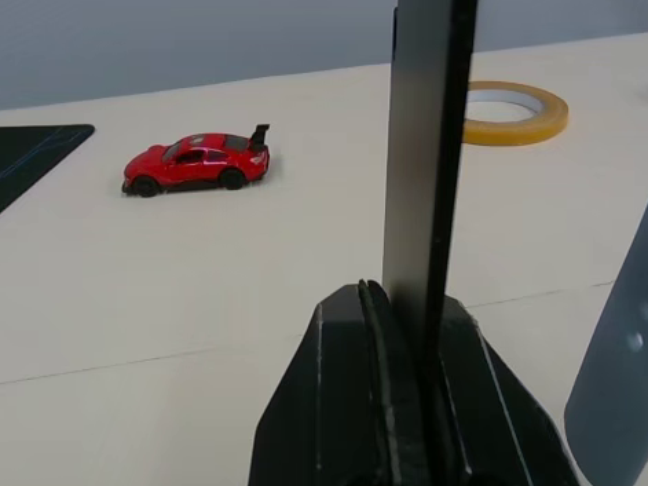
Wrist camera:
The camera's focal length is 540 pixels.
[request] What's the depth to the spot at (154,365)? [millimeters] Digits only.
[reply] 229
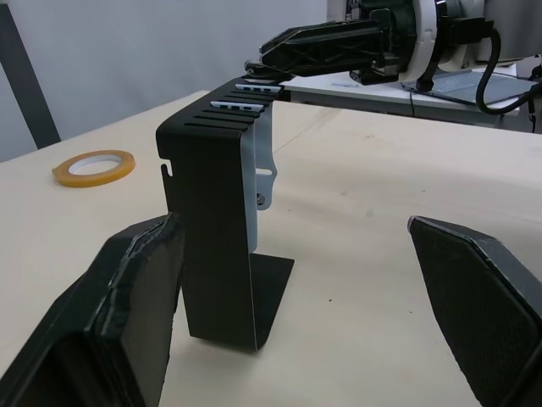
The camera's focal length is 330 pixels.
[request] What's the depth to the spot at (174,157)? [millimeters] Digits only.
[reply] 158
